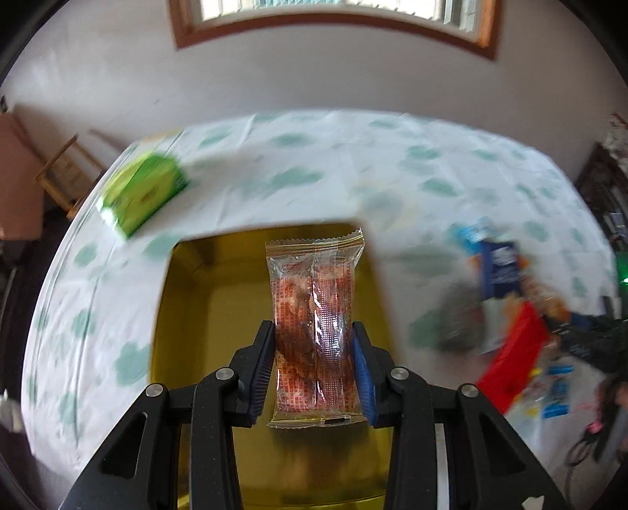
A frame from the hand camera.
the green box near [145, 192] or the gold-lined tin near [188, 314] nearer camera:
gold-lined tin
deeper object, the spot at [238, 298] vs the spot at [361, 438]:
spot at [238, 298]
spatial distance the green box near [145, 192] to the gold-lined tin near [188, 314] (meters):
0.191
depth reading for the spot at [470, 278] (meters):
0.225
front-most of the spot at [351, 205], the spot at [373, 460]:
spot at [373, 460]
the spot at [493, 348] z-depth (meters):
0.171
